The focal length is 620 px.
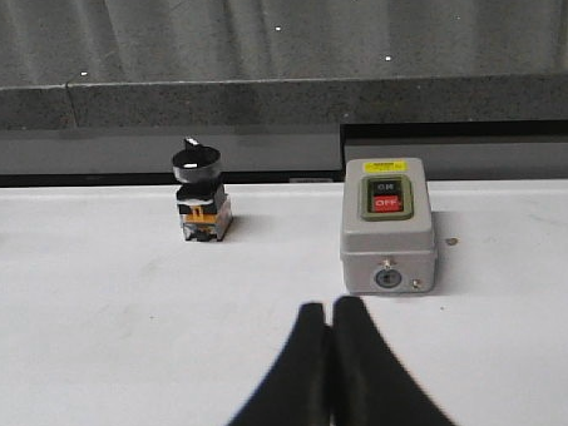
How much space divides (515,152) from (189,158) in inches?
10.40

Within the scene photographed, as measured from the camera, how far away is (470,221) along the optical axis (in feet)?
1.51

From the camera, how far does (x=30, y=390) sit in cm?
36.0

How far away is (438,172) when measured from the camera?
0.52 meters

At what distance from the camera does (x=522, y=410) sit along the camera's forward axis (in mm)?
310

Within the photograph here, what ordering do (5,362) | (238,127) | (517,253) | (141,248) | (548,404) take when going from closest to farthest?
(548,404) → (5,362) → (517,253) → (141,248) → (238,127)

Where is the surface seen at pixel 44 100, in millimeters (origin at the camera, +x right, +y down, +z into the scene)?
(-197, -93, 523)

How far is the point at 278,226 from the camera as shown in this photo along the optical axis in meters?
0.48

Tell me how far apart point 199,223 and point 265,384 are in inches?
15.06

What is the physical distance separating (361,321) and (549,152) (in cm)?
44.7

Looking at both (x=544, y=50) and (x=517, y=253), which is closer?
(x=517, y=253)

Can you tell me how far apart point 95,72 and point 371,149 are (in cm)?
24.6

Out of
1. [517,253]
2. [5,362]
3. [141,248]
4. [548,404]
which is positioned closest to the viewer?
[548,404]

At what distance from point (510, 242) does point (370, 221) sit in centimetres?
11.9

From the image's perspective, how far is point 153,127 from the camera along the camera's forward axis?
1.718 ft

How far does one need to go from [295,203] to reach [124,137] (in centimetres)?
16.2

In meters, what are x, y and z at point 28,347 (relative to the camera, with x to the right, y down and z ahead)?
(-0.152, 0.080, 0.390)

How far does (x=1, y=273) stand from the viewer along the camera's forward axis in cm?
46.0

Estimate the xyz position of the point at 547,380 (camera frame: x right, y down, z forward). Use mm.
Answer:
(139, 88, 325)

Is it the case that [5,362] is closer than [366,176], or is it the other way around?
[5,362]

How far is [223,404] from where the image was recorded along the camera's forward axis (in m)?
0.34

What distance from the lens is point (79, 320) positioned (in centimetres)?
40.8
